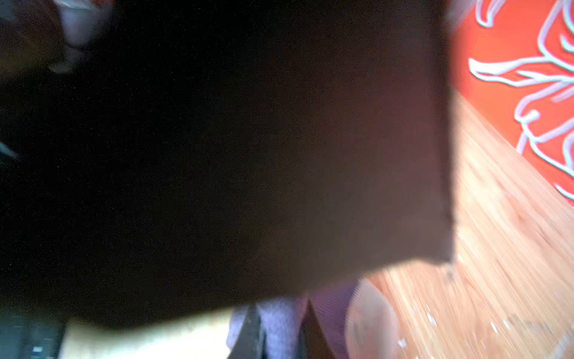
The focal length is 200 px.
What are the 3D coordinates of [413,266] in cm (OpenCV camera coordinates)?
(14.9, 9.7, 22.5)

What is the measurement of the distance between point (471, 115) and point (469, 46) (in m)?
0.19

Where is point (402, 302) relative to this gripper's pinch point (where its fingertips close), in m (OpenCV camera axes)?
(0.124, 0.071, 0.108)

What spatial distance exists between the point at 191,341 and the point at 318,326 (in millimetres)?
136

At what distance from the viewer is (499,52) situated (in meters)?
0.45

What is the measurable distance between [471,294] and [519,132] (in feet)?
1.38

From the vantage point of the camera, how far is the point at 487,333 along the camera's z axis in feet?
0.67

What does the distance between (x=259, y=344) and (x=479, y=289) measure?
11.69 inches

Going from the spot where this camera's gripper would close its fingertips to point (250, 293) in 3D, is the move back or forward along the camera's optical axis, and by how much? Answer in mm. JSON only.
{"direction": "back", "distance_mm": 22}

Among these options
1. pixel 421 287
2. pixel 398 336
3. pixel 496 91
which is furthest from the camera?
pixel 496 91

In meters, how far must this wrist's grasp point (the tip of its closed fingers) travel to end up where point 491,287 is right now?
0.29

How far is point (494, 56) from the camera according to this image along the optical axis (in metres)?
0.46

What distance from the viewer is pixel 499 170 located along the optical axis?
36.1 cm

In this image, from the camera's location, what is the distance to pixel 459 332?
7.88 inches

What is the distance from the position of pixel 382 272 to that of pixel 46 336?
0.28 m

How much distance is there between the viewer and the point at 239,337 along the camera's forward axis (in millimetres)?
62

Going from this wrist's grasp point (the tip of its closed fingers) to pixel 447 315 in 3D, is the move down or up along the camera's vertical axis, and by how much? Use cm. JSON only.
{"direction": "down", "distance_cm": 8.6}

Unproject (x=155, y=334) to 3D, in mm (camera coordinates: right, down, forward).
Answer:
(-92, 111, 149)

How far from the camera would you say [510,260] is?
0.26m

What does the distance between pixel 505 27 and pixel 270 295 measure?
707 millimetres

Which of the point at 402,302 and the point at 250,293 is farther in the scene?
the point at 402,302

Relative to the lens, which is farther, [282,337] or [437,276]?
[437,276]

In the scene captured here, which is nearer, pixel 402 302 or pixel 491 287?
pixel 402 302

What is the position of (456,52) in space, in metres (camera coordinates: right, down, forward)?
(0.462, -0.298, 0.526)

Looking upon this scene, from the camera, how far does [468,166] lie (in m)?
0.35

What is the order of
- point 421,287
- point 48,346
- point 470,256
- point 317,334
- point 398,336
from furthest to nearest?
1. point 470,256
2. point 421,287
3. point 398,336
4. point 48,346
5. point 317,334

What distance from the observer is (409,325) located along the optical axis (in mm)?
193
